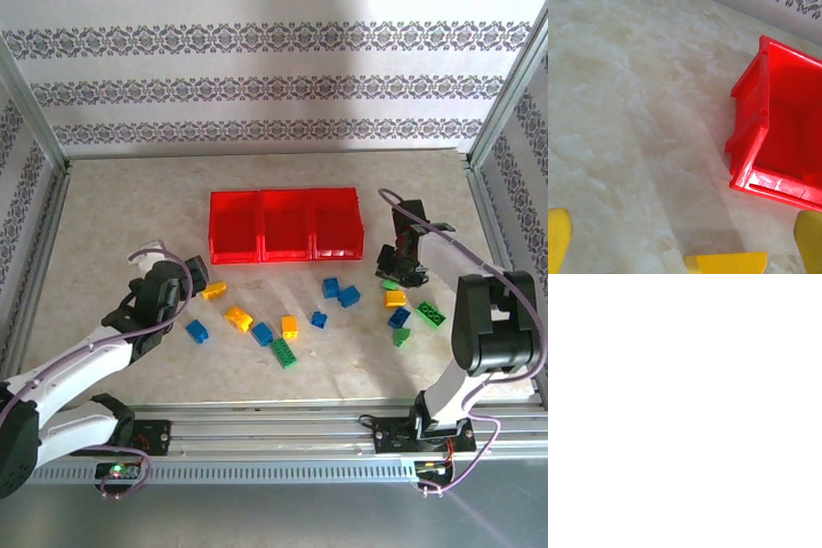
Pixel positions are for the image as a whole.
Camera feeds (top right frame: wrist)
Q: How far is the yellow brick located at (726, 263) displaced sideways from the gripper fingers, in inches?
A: That's 1.4 in to the right.
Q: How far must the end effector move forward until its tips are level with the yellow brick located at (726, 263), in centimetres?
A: 4.6 cm in the pointing direction.
